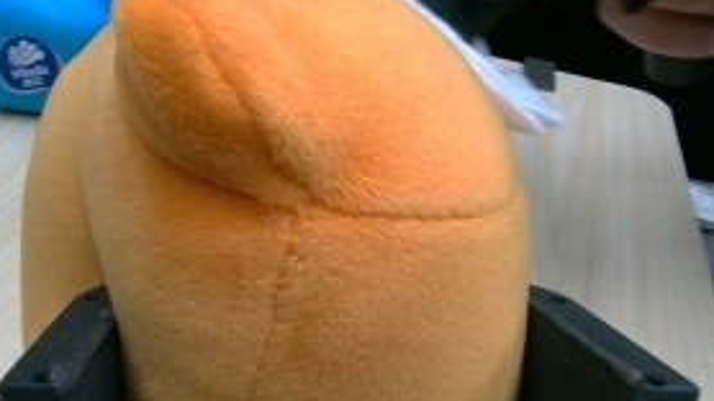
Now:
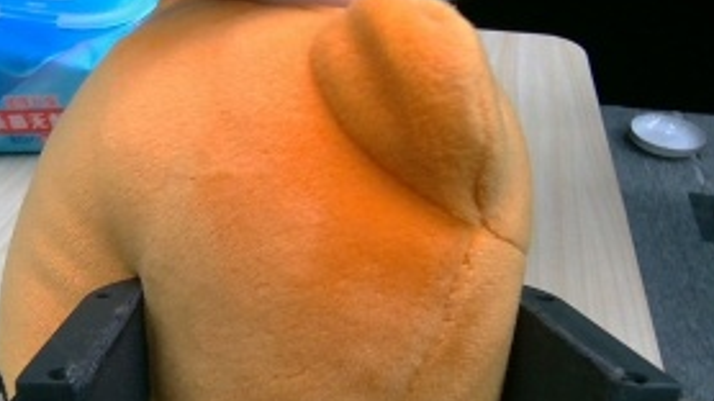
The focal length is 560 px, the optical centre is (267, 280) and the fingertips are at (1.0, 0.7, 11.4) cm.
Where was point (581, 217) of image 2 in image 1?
[666, 263]
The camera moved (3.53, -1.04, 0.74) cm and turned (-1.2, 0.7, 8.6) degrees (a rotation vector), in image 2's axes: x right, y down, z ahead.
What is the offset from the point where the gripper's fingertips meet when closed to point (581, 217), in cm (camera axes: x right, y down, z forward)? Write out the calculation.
Match in image 1: (666, 263)
Lens distortion: small
With the camera's turn undone = (666, 263) rotated by (1.2, -0.7, -8.6) degrees = (649, 193)
Disparity in x = 649 - 581 = 68 px
Pixels from centre = 649 - 267 = 382 px
Depth = (focal length · move right - pixels from centre · move ahead) / disparity = (560 · 3.53 - 382 · 0.74) / 68 = (1976.8 - 282.68) / 68 = 1694.12 / 68 = 24.9 cm
Right of the camera ≈ 14.1 cm
Down from the camera ≈ -2.9 cm
From the fingertips = (right, down, depth) - fingertips = (14.1, -2.9, 24.9) - (1.0, 0.7, 11.4) = (13.1, -3.6, 13.5) cm
Between the fingers? no
